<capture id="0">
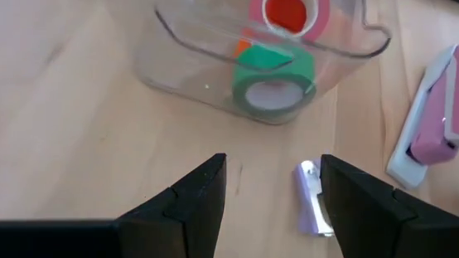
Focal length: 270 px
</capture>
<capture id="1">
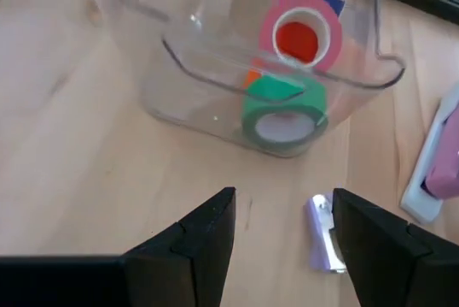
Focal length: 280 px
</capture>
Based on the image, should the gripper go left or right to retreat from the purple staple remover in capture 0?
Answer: Left
